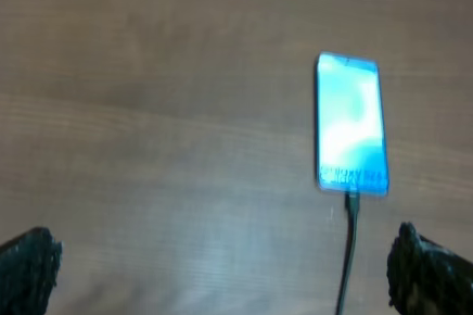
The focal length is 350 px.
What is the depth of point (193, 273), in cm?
30.2
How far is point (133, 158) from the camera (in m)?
0.34
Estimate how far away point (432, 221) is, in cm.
35.4
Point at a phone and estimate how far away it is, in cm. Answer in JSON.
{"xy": [352, 149], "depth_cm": 36.7}
